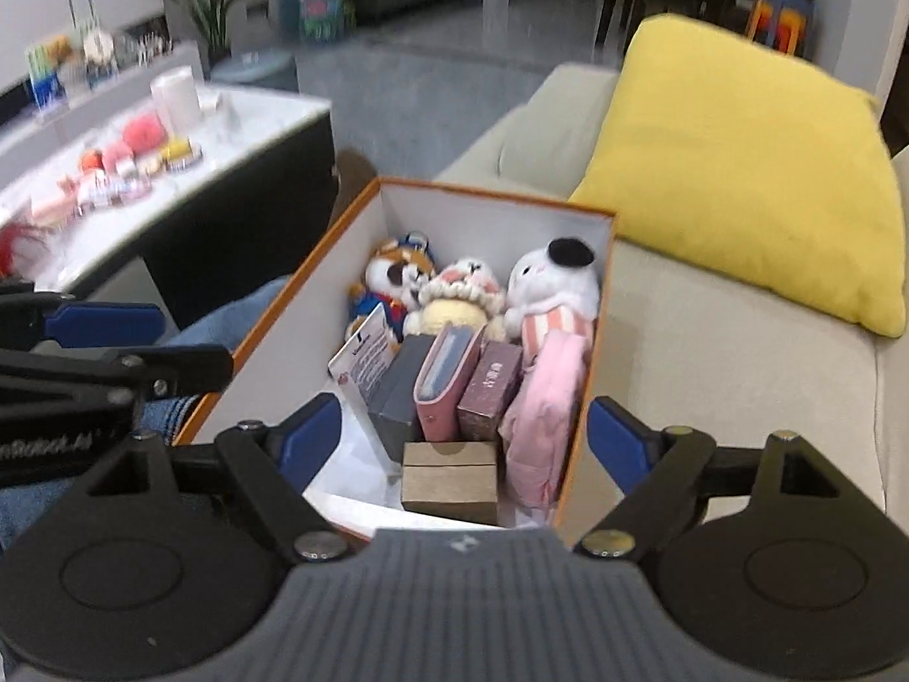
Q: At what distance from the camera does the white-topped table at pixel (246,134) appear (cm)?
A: about 78 centimetres
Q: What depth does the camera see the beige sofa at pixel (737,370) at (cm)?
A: about 41 centimetres
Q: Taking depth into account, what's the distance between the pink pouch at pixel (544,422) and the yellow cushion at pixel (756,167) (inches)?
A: about 16 inches
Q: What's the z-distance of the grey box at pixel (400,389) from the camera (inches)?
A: about 12 inches
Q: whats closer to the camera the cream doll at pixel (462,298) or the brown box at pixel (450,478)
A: the brown box
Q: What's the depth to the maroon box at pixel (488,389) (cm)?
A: about 30 centimetres
